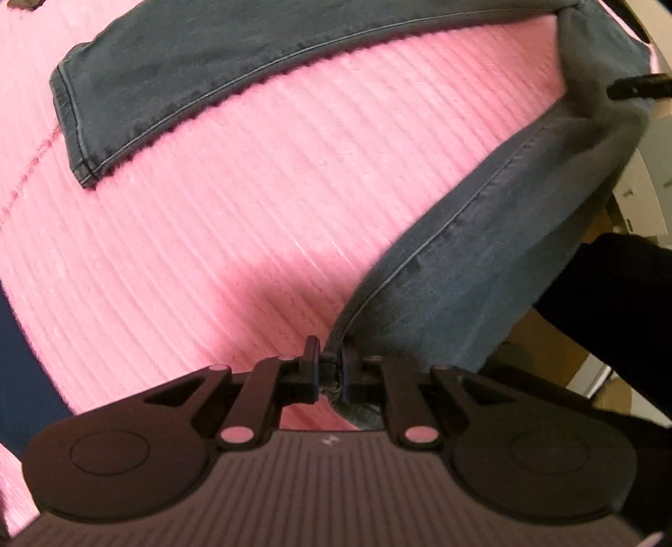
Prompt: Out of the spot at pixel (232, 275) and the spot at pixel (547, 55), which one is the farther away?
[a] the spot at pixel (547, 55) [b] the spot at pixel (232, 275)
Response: a

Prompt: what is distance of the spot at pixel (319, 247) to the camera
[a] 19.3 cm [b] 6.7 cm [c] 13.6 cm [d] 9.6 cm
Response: a

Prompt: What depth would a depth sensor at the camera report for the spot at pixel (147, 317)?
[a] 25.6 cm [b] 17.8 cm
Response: b

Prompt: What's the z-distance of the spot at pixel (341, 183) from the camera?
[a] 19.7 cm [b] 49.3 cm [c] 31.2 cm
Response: a

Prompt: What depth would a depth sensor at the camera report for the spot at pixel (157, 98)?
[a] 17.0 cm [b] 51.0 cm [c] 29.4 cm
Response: a

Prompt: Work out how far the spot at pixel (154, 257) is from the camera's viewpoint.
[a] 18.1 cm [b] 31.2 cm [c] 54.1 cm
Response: a

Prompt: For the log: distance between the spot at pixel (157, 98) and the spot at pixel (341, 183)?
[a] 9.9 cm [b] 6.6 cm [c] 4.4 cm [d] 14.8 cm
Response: d

